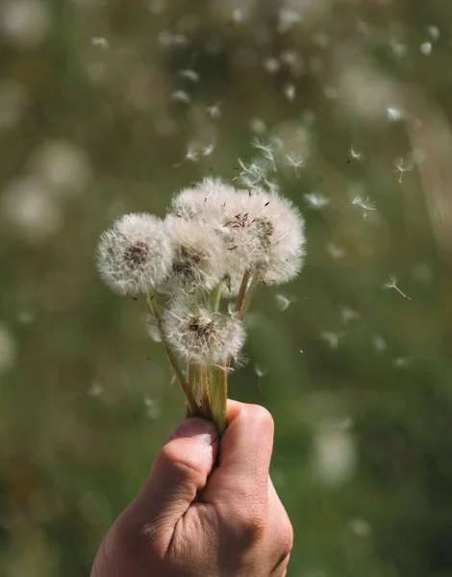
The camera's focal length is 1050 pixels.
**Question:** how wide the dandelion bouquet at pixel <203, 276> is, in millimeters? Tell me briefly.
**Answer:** The dandelion bouquet at pixel <203, 276> is roughly 76 mm across.

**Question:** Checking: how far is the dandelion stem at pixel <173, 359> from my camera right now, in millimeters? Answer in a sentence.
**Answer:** In this image, the depth of the dandelion stem at pixel <173, 359> is roughly 414 mm.

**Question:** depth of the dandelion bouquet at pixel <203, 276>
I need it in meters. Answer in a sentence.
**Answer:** Seen from the camera, the dandelion bouquet at pixel <203, 276> lies at a depth of 0.408 m.

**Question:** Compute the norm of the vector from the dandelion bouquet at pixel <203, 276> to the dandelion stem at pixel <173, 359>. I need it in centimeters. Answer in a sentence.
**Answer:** The distance from the dandelion bouquet at pixel <203, 276> to the dandelion stem at pixel <173, 359> is 3.5 cm.

